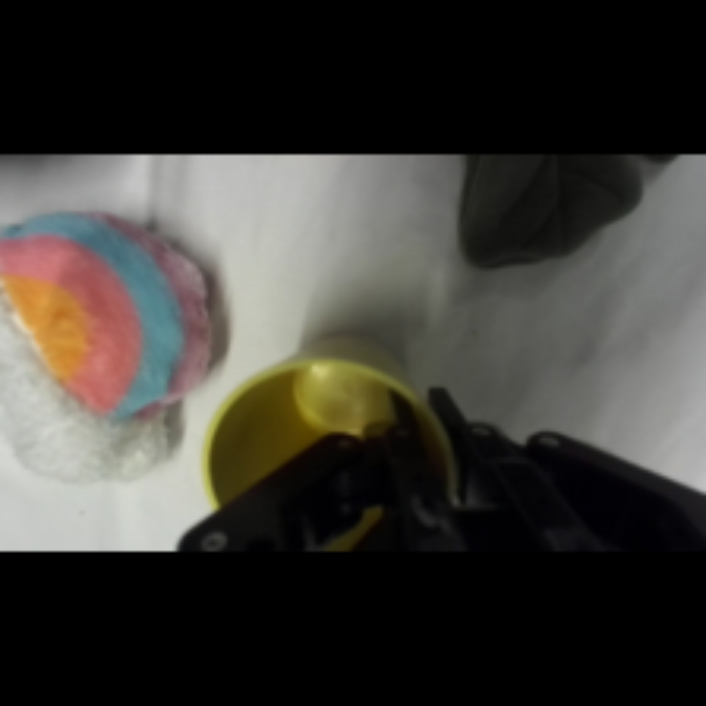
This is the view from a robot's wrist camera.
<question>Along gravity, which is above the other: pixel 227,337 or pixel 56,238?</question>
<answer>pixel 56,238</answer>
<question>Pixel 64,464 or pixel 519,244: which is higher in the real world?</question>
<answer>pixel 64,464</answer>
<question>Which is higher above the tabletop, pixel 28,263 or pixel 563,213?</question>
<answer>pixel 28,263</answer>
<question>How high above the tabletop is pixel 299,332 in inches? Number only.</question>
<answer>0.0</answer>
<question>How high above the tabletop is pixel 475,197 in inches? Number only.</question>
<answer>1.1</answer>
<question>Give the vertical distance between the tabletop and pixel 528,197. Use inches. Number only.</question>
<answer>1.3</answer>
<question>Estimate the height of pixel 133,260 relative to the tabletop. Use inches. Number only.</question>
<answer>1.4</answer>
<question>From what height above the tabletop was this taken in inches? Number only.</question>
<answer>7.3</answer>
